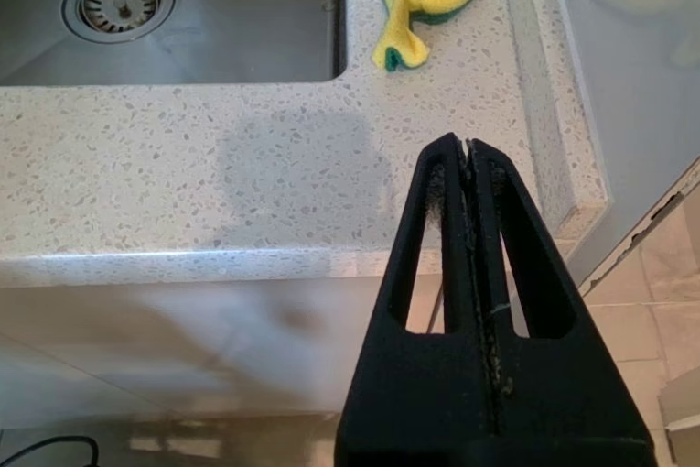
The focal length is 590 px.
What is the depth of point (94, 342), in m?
0.39
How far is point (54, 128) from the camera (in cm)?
31.0
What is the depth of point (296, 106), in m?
0.33
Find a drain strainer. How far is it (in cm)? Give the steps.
Pixel: (119, 3)
Edge pixels: (63, 4), (173, 4)
Size in pixels = 173 - 63 = 110 px
Physical size: about 11.6 cm
Depth = focal length * physical size / size in pixels = 590 * 11.6 / 110 = 62.2 cm
